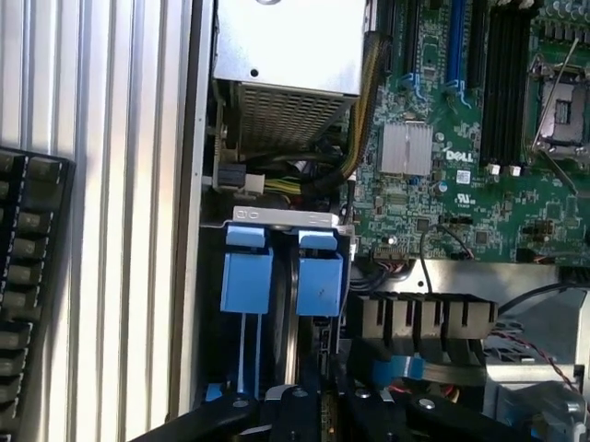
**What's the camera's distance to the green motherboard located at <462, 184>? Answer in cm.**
Depth: 31.8cm.

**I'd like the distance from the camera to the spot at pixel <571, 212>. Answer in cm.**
I'd estimate 33.7cm.

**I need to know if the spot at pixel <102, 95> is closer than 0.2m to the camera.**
no

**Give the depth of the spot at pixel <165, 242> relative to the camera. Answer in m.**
I'd say 0.307m.

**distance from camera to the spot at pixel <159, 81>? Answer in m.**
Its depth is about 0.301m.

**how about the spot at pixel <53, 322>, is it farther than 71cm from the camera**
no

